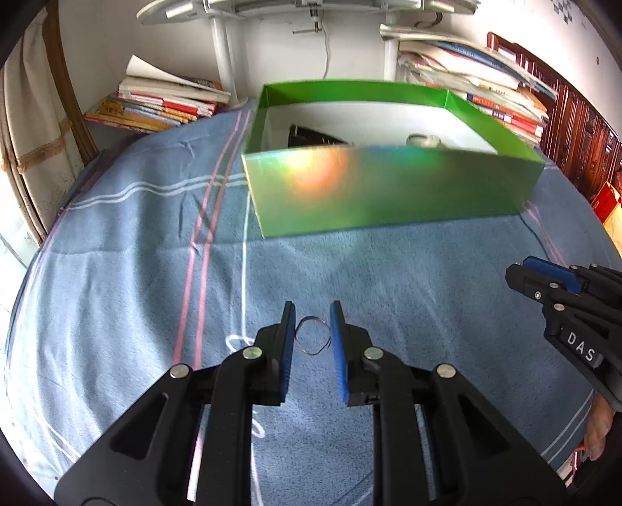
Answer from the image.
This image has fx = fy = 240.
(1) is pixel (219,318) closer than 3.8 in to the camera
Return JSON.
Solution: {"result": false}
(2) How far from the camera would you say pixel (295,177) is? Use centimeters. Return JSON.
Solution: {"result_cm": 14.1}
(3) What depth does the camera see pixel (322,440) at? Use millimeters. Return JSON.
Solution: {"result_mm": 96}
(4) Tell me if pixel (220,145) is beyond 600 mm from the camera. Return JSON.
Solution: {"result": false}
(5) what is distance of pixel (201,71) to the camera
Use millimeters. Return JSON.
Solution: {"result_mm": 394}
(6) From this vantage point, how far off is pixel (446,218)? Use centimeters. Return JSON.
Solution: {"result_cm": 18.5}
